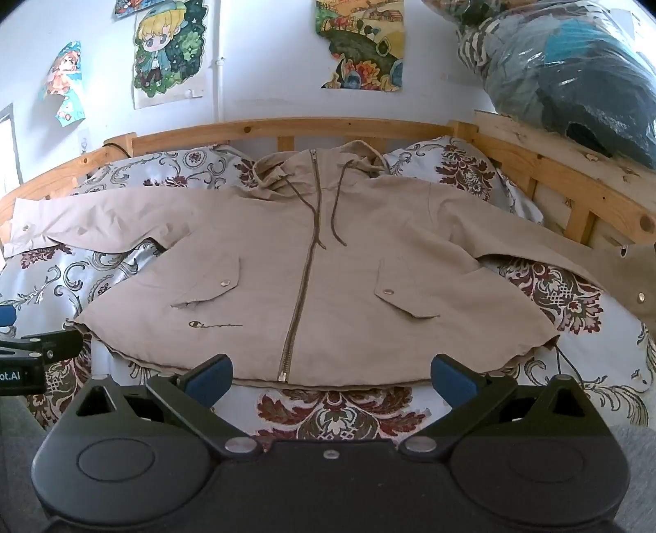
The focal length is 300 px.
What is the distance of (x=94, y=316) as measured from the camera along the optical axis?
1.028ft

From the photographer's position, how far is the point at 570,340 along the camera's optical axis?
0.875 feet

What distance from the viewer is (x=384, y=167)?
0.66 m

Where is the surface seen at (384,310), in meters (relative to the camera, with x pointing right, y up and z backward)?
(0.070, -0.037, -0.401)

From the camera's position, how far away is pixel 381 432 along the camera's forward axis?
0.25 meters

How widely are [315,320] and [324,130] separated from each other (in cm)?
62.1

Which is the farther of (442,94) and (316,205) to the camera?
(442,94)

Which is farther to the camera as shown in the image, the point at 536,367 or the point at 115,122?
the point at 115,122

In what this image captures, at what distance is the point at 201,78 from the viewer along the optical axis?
2.327ft

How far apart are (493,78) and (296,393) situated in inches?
28.46

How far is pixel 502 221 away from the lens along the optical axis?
47.6 cm

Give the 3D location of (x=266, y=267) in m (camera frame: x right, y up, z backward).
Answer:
(-0.106, 0.024, -0.493)

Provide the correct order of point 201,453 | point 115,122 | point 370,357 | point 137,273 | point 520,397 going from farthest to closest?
point 115,122, point 137,273, point 370,357, point 520,397, point 201,453

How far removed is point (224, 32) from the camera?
634 mm

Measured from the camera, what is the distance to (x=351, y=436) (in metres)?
0.25

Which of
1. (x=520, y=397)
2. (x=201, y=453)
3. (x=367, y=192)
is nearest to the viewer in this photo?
(x=201, y=453)

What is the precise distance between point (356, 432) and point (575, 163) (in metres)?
0.59

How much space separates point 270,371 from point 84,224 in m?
0.51

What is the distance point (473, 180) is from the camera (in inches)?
24.45

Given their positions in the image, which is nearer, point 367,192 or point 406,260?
point 406,260

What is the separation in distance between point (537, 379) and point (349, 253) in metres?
0.36

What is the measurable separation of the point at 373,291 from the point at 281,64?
0.73 meters

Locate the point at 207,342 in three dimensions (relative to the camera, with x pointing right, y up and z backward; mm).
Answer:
(-148, -71, -339)
